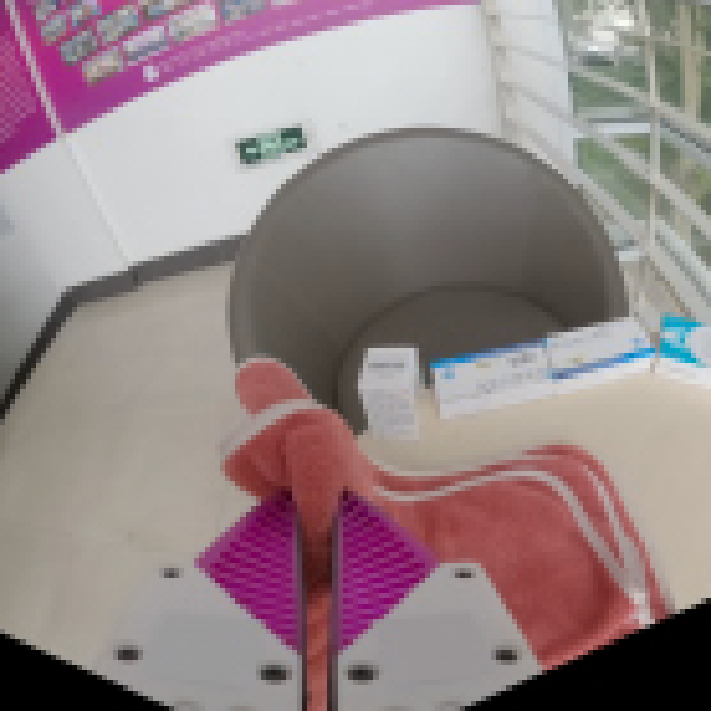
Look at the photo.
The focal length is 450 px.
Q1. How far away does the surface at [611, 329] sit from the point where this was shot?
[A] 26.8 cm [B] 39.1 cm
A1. [B] 39.1 cm

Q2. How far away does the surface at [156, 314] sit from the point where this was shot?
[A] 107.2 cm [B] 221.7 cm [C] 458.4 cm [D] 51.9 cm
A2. [B] 221.7 cm

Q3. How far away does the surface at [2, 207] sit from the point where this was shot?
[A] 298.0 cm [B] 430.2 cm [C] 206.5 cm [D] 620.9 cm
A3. [C] 206.5 cm

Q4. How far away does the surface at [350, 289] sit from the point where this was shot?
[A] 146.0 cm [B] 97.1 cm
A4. [B] 97.1 cm

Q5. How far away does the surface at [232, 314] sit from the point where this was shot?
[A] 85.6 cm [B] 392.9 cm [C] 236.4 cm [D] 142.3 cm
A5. [A] 85.6 cm

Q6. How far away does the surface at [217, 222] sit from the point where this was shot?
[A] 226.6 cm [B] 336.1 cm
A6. [A] 226.6 cm

